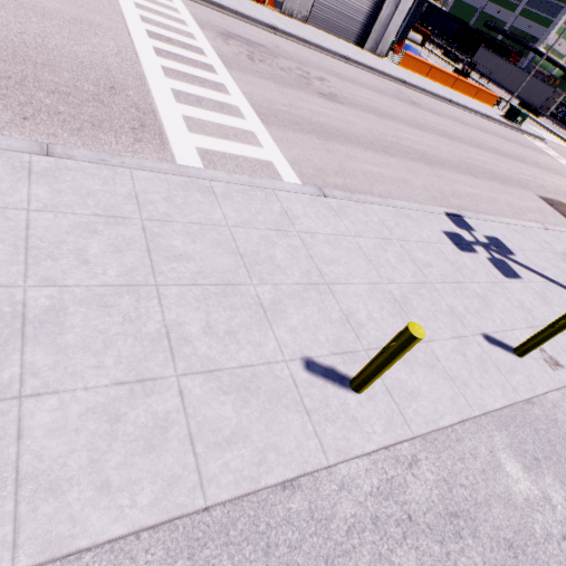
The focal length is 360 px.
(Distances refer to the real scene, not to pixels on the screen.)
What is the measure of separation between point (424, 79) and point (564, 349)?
2859 centimetres

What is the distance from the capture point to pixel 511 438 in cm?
507

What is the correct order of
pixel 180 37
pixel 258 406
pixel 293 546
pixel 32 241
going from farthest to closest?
pixel 180 37 > pixel 32 241 > pixel 258 406 > pixel 293 546

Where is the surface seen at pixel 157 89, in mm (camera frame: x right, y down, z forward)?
(-3033, -4642, 8904)

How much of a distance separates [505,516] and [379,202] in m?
6.54

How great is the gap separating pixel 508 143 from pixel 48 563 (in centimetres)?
3114

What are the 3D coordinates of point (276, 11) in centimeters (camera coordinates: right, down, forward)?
(-43, -1661, 2305)

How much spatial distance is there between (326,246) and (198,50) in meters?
9.84

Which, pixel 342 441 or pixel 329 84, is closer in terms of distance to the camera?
pixel 342 441

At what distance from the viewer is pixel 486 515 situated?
4011mm

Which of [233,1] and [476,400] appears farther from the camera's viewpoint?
[233,1]

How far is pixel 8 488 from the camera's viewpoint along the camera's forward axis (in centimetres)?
246

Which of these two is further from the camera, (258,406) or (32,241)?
(32,241)

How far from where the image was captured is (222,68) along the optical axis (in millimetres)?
12033

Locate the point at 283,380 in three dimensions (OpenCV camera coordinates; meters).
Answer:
(0.00, 1.13, 4.05)

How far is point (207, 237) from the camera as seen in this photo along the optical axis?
5311mm

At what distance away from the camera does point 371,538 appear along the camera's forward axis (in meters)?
3.33

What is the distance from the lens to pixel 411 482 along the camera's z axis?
3930mm

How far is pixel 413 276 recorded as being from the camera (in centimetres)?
692

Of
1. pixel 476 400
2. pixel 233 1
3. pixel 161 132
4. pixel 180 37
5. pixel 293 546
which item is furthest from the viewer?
pixel 233 1

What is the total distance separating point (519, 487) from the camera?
4.49 meters

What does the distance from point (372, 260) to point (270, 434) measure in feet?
13.6

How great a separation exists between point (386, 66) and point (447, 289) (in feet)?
80.5
